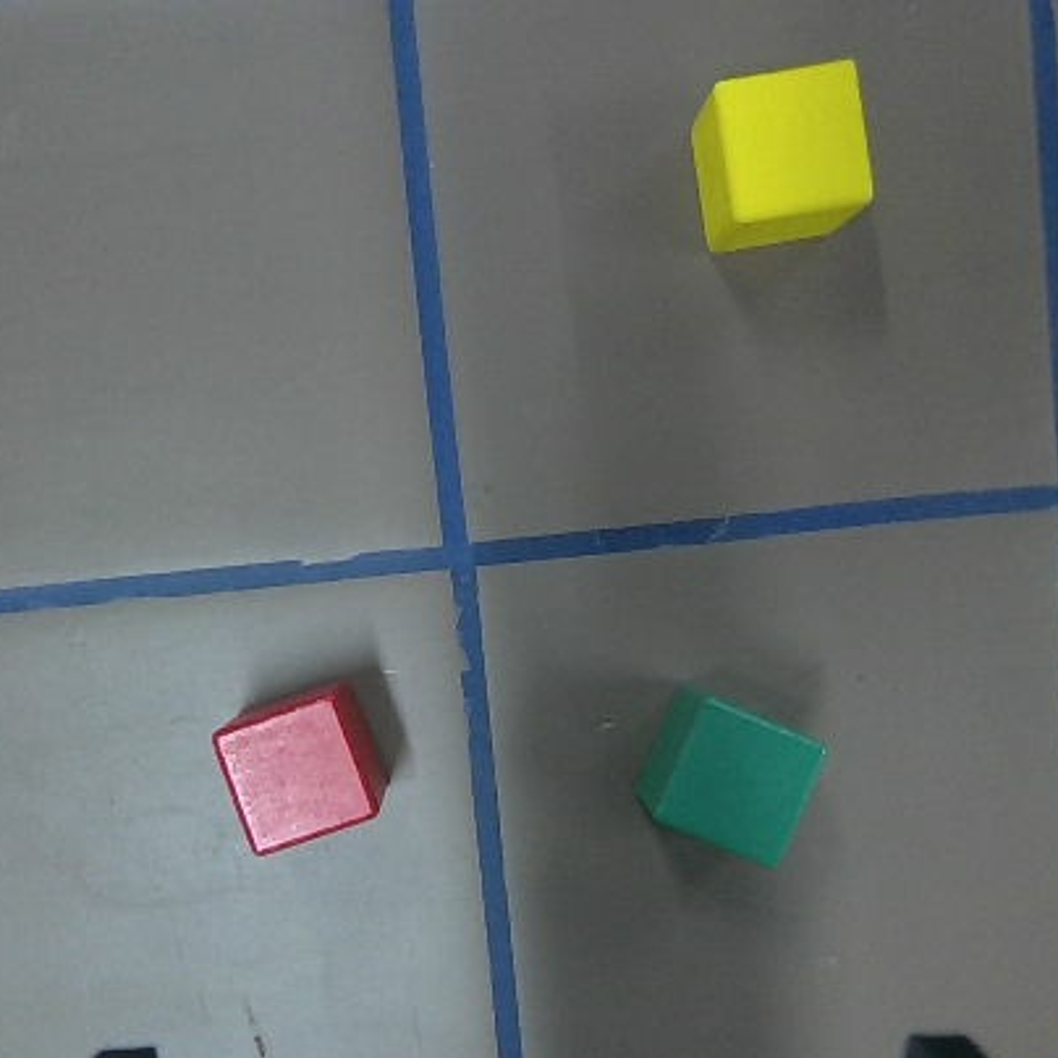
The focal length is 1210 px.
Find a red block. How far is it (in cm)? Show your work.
Pixel: (302, 766)
Endpoints: (280, 703), (326, 834)
Span in the image = sqrt((326 - 280)^2 + (834 - 703)^2) = 139 px
Physical span: about 5.0 cm
Distance = focal length * physical span / span in the image = 1210 * 5.0 / 139 = 43.5 cm
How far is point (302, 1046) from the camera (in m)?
0.501
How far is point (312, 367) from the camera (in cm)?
47.7
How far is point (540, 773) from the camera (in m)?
0.489
